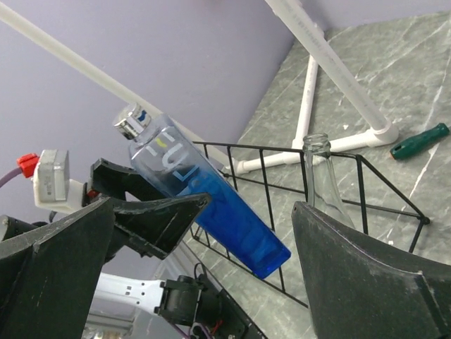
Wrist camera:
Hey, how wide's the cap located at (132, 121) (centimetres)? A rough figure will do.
About 3 centimetres across.
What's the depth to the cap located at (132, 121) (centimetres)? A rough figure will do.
Close to 30 centimetres.
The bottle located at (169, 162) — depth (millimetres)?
Roughly 316 millimetres.
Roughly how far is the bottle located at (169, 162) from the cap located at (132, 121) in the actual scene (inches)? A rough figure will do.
Somewhere around 2 inches.
